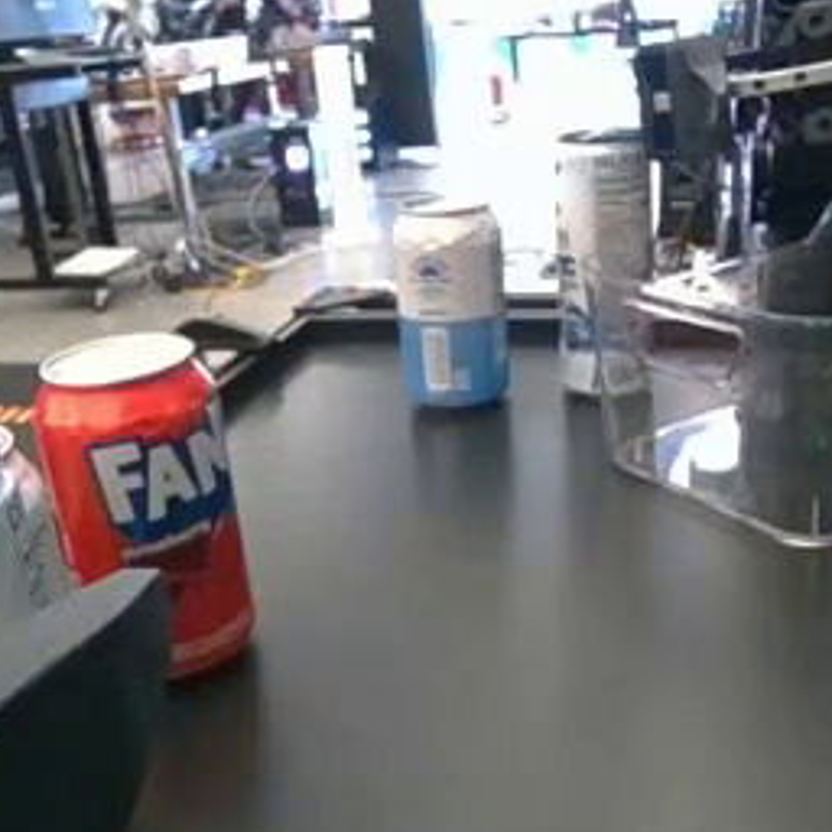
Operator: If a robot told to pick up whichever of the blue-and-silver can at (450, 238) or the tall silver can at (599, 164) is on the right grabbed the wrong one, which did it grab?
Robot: the blue-and-silver can
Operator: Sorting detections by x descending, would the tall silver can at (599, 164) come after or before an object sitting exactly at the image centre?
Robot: before
